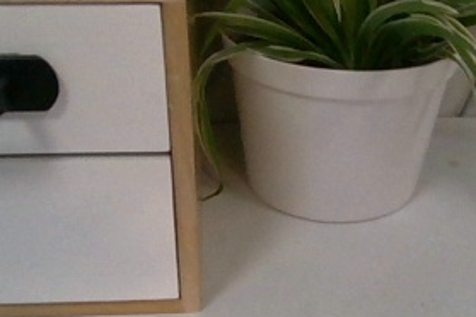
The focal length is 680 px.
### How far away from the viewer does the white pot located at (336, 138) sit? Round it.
Approximately 18 in.

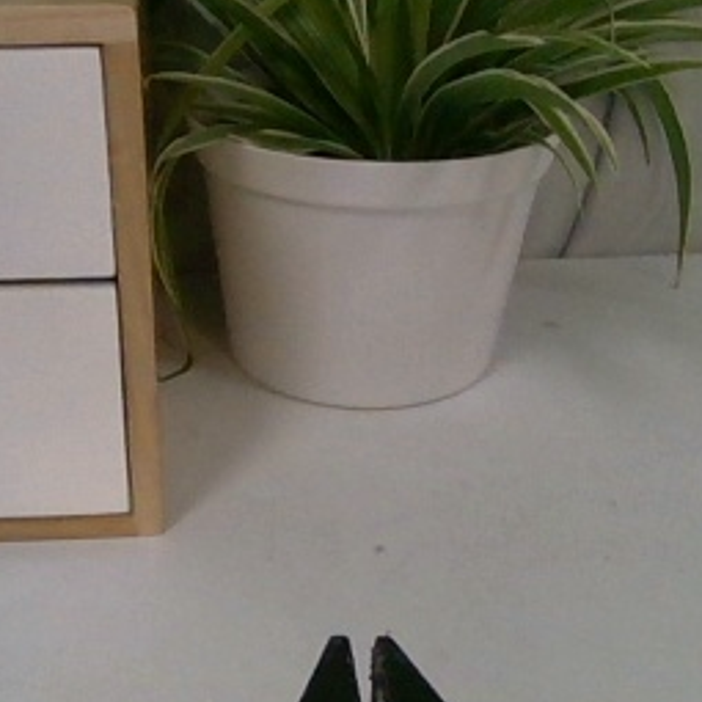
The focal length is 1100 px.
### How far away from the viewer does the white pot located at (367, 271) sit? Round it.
Approximately 19 in.

